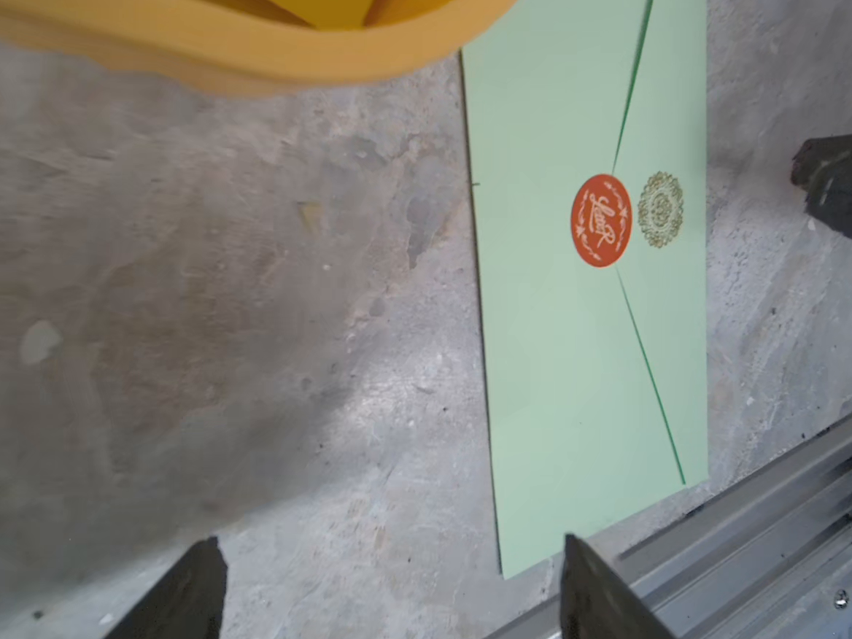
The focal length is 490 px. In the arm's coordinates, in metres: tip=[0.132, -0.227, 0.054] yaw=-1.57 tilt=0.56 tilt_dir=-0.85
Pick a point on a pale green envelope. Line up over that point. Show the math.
Pale green envelope: pixel (596, 336)
Spot straight below the gripper: (324, 451)
Offset right in the image ≈ 0.101 m
Offset up in the image ≈ 0.021 m
Image right, in the arm's axes = (cos(yaw), sin(yaw)) = (cos(-1.57), sin(-1.57)) = (0.001, -1.000)
Image up, in the arm's axes = (-sin(yaw), cos(yaw)) = (1.000, 0.001)
Move = offset right · image right + offset up · image up = 0.101 · (0.001, -1.000) + 0.021 · (1.000, 0.001) = (0.021, -0.101) m
New position = tip + move = (0.132, -0.227) + (0.021, -0.101) = (0.153, -0.328) m
Distance to move = √(0.021² + (-0.101)²) = 0.103 m
Lined up already (within 0.02 m)? 0.103 ≥ 0.02, so no
